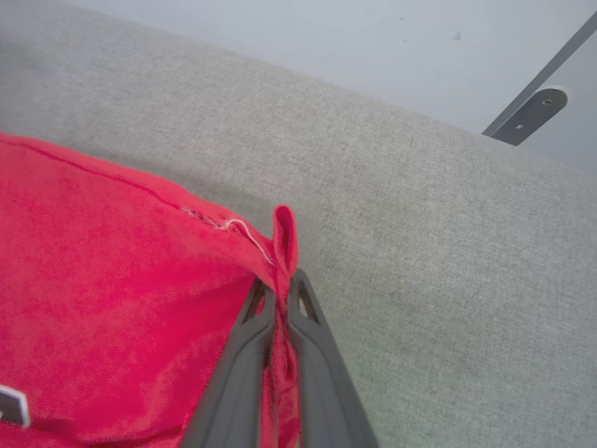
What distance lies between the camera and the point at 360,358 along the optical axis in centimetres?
17.2

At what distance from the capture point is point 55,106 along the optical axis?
0.209 metres

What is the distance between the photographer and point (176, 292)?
5.98 inches

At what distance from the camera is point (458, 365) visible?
17.7cm

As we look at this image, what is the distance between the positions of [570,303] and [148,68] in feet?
1.102

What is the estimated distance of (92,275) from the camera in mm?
155

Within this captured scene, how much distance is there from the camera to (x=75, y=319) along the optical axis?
14.7 cm

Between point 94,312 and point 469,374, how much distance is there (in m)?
0.205

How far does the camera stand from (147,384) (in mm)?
138

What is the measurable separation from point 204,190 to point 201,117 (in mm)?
62

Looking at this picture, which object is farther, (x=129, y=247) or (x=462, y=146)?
(x=462, y=146)

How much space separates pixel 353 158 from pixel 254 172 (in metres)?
0.070

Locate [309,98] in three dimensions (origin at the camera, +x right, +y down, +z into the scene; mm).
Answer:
(8, -96, 236)

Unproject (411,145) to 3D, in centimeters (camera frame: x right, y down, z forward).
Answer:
(8.2, -5.6, 22.8)

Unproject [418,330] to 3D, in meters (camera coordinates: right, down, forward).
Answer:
(0.068, 0.061, 0.180)

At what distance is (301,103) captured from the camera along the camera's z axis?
233 millimetres

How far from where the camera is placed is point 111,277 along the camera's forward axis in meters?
0.155

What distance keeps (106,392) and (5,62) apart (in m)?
0.270

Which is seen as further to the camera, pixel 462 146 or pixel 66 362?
pixel 462 146

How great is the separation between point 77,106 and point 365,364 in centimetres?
26.1
